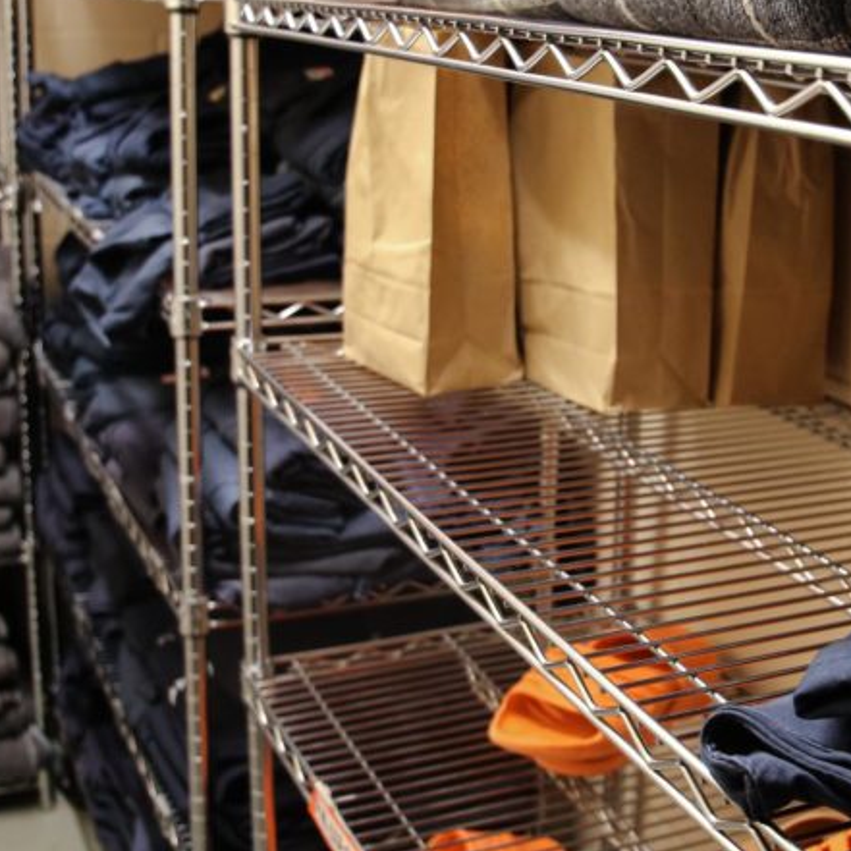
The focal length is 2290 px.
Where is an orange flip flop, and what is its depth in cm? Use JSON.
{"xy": [630, 672], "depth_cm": 239.3}
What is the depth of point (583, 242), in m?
2.382
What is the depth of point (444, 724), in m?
3.121
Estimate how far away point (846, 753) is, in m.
1.540
